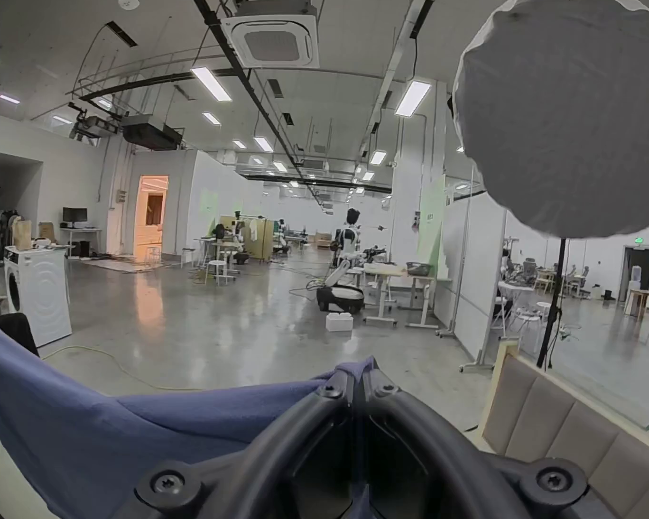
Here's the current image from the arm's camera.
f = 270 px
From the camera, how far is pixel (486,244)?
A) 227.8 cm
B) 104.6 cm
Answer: A
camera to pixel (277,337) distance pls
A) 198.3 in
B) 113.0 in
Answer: B
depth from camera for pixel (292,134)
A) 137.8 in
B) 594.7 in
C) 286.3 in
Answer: C
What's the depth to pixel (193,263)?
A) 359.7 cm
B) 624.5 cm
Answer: B
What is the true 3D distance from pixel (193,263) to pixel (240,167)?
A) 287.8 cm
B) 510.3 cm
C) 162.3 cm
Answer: A
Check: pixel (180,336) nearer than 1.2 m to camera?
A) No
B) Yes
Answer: A
